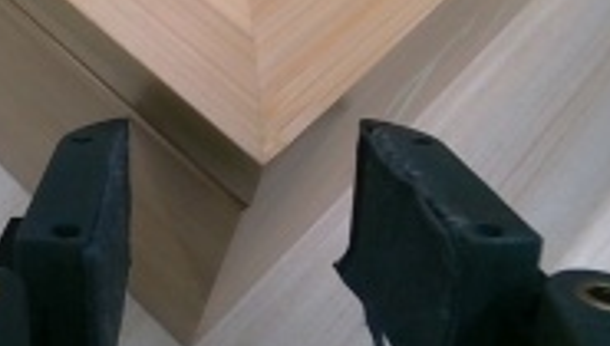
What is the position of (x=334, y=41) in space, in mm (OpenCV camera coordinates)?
(4, -18, 100)

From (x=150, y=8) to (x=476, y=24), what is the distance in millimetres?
85

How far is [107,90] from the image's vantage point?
3.44 inches

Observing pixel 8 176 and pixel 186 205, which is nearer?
pixel 186 205

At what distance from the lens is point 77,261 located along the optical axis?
2.72 inches

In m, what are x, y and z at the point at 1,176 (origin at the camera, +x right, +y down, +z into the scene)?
(-0.074, 0.001, 0.167)

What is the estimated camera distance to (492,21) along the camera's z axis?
184mm

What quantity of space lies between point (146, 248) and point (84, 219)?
0.064 metres

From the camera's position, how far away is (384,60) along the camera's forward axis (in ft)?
0.340

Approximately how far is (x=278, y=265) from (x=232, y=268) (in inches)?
1.89

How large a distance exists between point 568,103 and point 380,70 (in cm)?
13.4

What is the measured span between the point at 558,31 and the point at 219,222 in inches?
6.40

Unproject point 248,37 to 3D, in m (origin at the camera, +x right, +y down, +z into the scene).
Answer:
(-0.008, -0.018, 0.096)

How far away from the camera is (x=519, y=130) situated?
20.9 centimetres

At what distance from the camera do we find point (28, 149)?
0.142 meters

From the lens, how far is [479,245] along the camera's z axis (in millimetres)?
75

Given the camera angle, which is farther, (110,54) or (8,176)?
(8,176)

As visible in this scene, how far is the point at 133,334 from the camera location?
0.157m

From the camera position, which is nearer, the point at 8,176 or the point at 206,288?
the point at 206,288

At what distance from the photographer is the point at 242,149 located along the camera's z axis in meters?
0.089

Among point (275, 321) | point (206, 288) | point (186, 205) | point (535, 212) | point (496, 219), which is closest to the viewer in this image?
point (496, 219)

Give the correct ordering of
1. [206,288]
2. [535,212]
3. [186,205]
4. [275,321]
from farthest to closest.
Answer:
[535,212] > [275,321] > [206,288] > [186,205]
